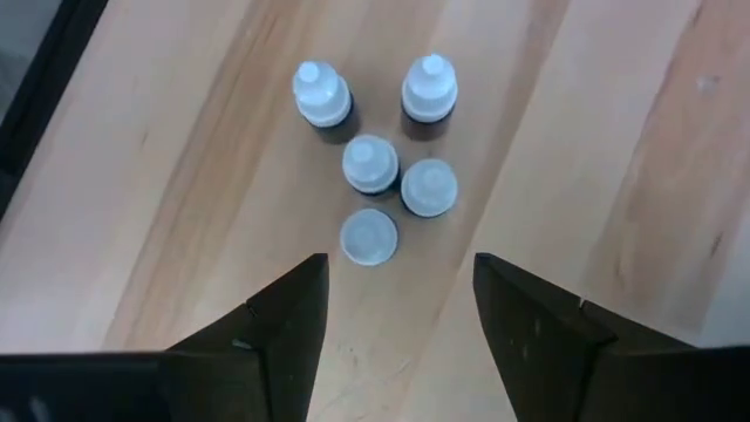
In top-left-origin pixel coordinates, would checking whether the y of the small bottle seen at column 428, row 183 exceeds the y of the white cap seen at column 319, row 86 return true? yes
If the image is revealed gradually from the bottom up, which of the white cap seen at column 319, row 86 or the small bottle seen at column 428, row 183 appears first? the small bottle
